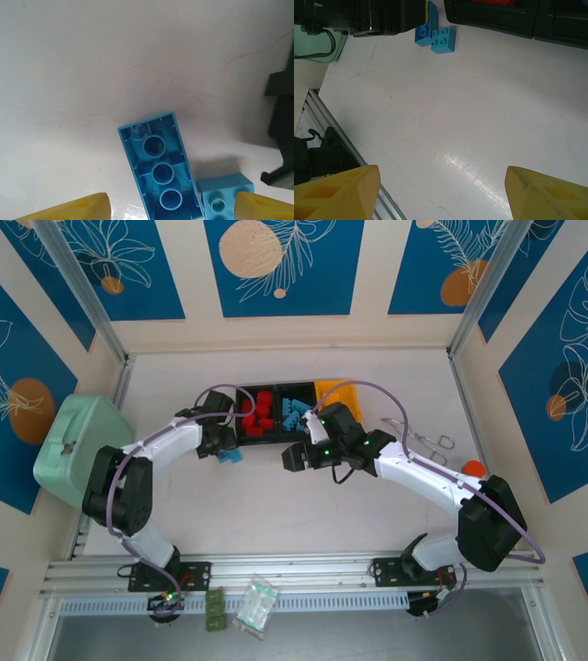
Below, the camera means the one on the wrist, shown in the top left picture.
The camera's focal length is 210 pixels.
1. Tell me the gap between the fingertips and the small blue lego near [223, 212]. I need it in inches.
Roughly 1.8 inches.
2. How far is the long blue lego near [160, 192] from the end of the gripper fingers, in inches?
Roughly 1.0 inches.
